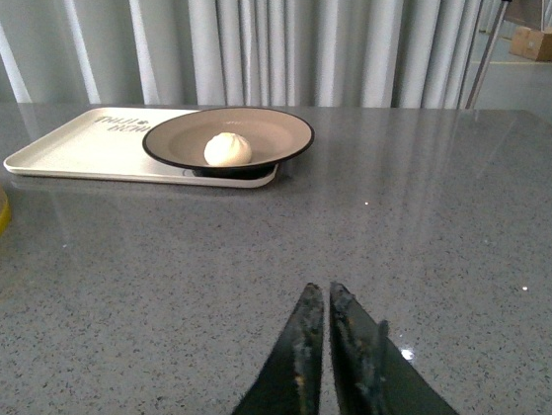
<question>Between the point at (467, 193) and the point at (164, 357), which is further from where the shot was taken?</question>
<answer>the point at (467, 193)</answer>
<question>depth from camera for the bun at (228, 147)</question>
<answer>18.4 inches</answer>
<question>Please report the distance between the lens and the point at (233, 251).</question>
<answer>15.1 inches</answer>
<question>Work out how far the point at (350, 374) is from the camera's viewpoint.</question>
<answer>2.9 inches</answer>
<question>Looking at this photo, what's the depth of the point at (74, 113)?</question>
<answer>30.3 inches</answer>
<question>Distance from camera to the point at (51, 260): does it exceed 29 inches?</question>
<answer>no</answer>
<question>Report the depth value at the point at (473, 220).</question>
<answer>16.9 inches</answer>
